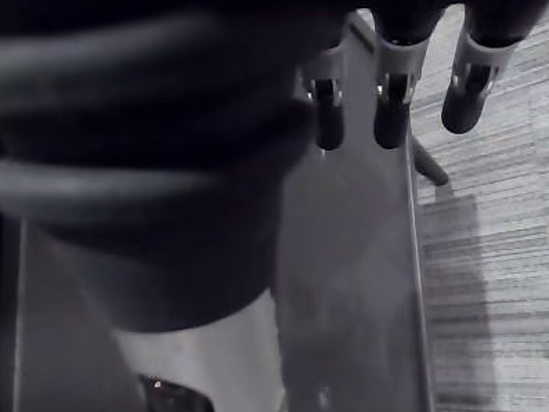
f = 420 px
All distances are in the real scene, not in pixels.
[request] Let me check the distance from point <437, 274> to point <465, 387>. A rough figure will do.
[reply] About 17 centimeters.
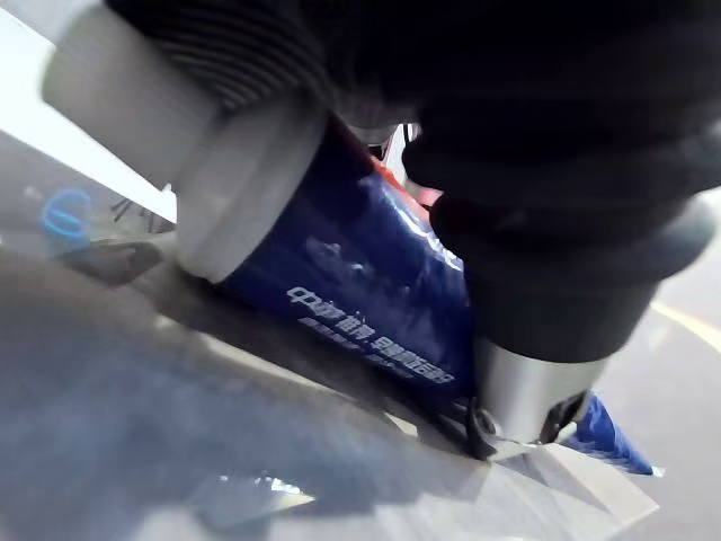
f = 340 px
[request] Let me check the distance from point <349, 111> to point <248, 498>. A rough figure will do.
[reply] About 8 centimeters.
